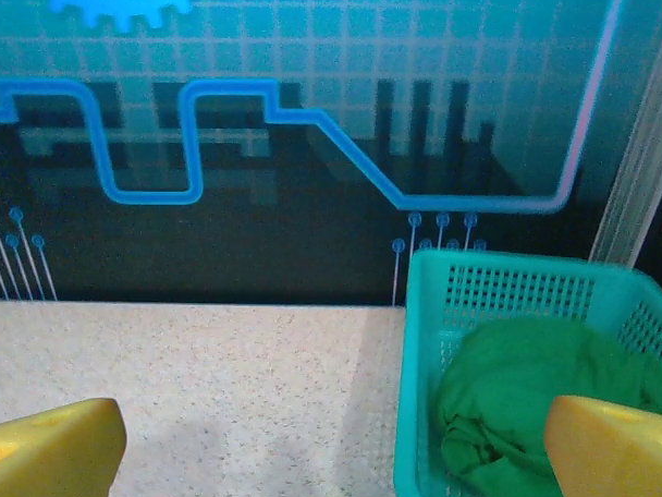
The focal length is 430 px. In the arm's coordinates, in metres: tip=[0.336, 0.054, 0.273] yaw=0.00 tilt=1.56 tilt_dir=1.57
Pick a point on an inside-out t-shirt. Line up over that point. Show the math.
Inside-out t-shirt: pixel (532, 415)
Going straight down, the gripper lands: below the picture
Error right in the picture ≈ 0.156 m
Error up in the picture ≈ 0.170 m
Picture right, in the arm's axes = (cos(yaw), sin(yaw)) = (cos(0.00), sin(0.00)) = (1.000, 0.000)
Picture up, in the arm's axes = (-sin(yaw), cos(yaw)) = (0.000, 1.000)
Move = error right × picture right + error up × picture up = 0.156 × (1.000, 0.000) + 0.170 × (0.000, 1.000) = (0.156, 0.170) m
Goal = tip + move = (0.336, 0.054) + (0.156, 0.170) = (0.492, 0.224) m
Length of the move = √(0.156² + 0.170²) = 0.231 m
Lined up to begin with (within 0.02 m)? 0.231 ≥ 0.02, so no
